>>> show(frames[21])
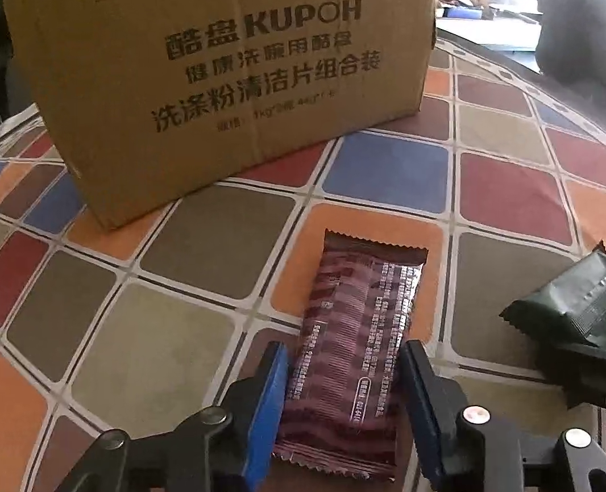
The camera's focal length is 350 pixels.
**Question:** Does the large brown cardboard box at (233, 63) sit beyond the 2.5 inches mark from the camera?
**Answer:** yes

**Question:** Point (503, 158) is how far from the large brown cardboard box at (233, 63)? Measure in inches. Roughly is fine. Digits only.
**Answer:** 7

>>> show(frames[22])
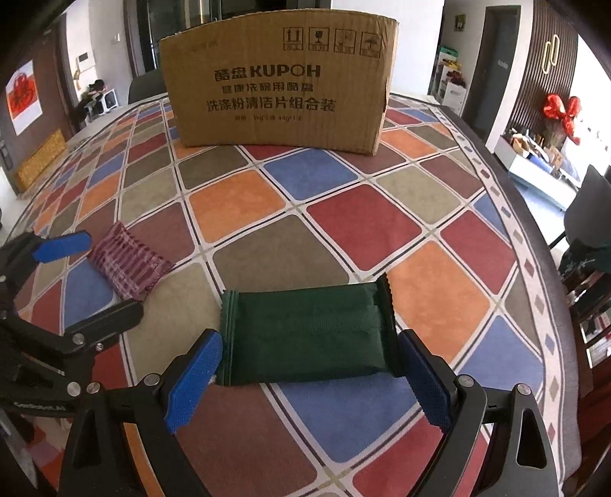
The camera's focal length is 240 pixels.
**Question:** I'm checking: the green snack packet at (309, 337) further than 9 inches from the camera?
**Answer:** no

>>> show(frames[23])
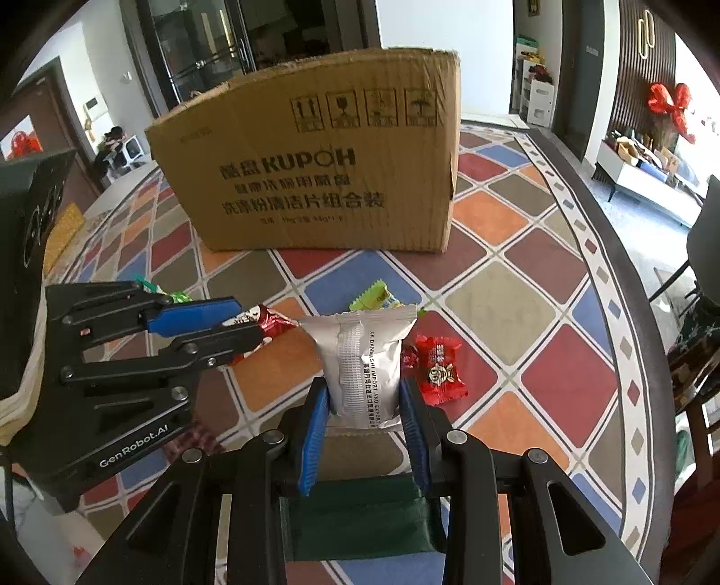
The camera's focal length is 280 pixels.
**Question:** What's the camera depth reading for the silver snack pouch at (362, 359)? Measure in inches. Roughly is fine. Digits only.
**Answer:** 4

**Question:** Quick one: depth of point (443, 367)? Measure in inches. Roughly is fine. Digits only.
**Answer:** 6

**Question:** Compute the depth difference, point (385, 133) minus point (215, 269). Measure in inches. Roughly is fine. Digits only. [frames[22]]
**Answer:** 5

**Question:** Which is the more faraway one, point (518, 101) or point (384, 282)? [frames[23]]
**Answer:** point (518, 101)

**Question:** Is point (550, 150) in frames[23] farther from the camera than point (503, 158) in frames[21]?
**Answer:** yes

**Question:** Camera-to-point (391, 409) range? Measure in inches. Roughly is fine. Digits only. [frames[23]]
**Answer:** 4

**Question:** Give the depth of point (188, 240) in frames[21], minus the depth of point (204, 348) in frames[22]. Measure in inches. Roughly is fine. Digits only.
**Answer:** 3

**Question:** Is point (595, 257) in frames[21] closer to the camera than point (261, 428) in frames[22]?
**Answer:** no

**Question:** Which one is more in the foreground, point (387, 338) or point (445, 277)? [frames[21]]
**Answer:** point (387, 338)

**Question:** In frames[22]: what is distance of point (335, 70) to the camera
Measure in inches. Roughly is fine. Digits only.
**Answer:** 6

